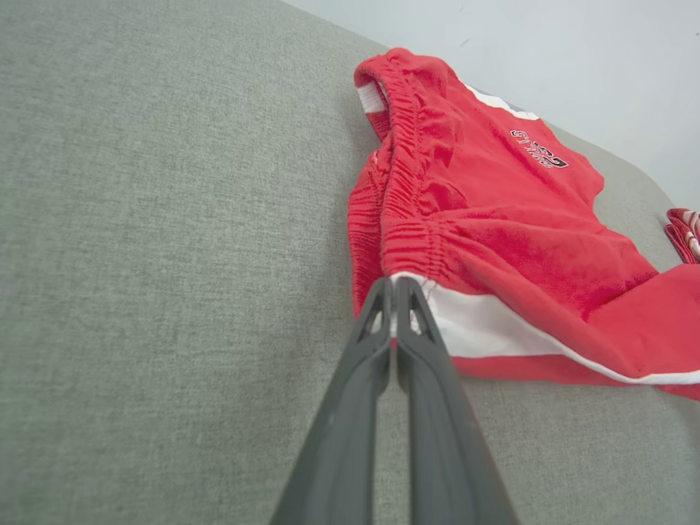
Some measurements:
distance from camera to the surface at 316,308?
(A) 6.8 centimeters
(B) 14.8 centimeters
B
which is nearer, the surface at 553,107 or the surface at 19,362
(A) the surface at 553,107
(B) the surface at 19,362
B
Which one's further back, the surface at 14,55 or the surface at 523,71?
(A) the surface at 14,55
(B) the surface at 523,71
B
